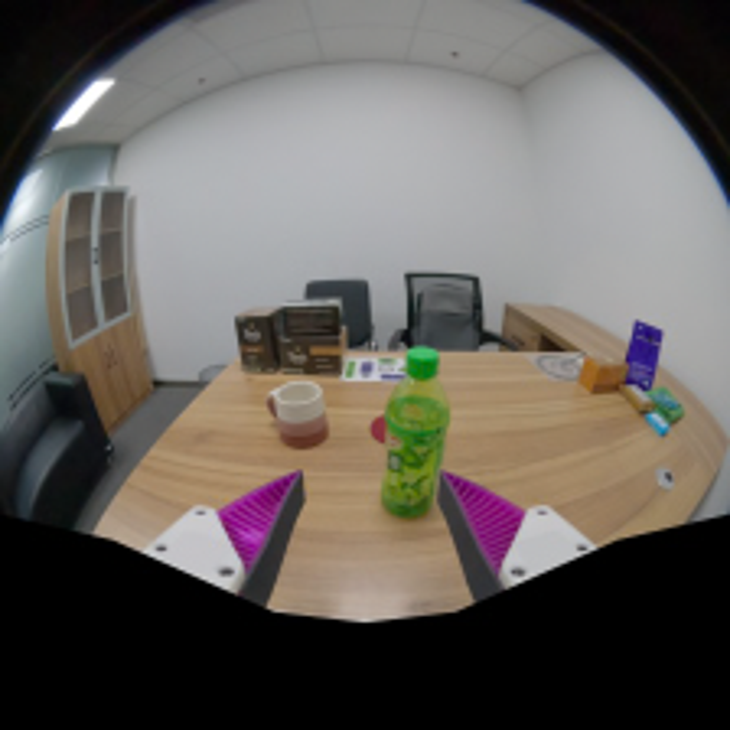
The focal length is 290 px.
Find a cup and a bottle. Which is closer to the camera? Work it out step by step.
Cup: at (298, 405), depth ≈ 40.0 cm
Bottle: at (415, 415), depth ≈ 24.8 cm
Comparison: 24.8 < 40.0
Closer: bottle
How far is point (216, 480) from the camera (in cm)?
35.0
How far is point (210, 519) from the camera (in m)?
0.081
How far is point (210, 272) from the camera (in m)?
1.682
